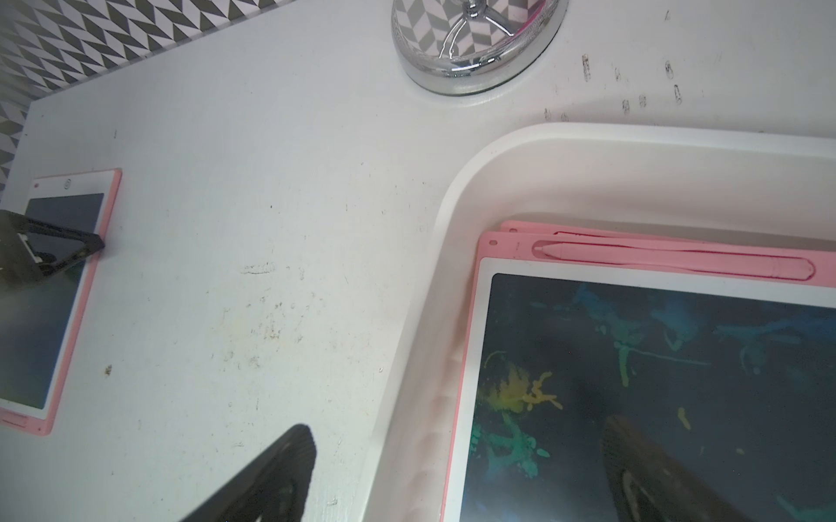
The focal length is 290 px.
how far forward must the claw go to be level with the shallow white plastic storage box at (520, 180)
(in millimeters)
Approximately 113 millimeters.
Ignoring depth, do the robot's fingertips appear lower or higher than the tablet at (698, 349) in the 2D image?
The robot's fingertips are lower in the 2D image.
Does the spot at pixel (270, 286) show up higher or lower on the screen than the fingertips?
In the photo, the spot at pixel (270, 286) appears higher than the fingertips.
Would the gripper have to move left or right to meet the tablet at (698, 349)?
It's right for the tablet at (698, 349).
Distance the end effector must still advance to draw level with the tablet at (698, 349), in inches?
1.8 inches ahead.
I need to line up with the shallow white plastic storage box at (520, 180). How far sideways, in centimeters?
5.6 centimeters right, more or less.
